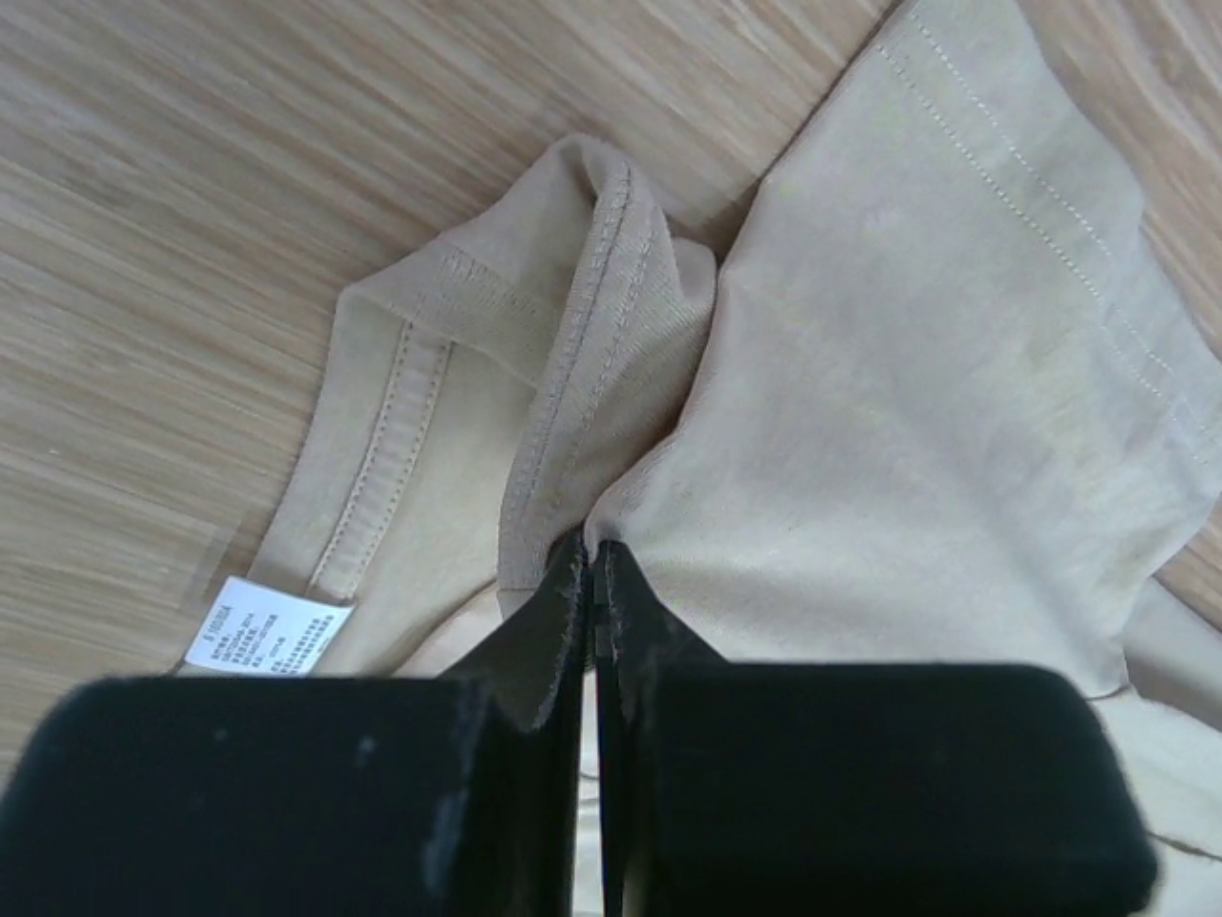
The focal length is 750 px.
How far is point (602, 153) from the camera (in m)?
0.14
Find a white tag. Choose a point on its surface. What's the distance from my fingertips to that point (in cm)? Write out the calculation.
Where the fingertips would meet: at (595, 554), depth ≈ 14.9 cm
White tag: at (260, 631), depth ≈ 19.1 cm
Ahead = object depth − fingertip depth = 19.1 − 14.9 = 4.2 cm
Right of the fingertips ≈ -8.7 cm
Down from the fingertips ≈ 2.5 cm
Straight-line distance = √(ahead² + right² + down²) = √(4.2² + (-8.7)² + 2.5²) = 10.0 cm
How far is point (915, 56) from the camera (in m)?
0.15
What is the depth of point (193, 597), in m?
0.18
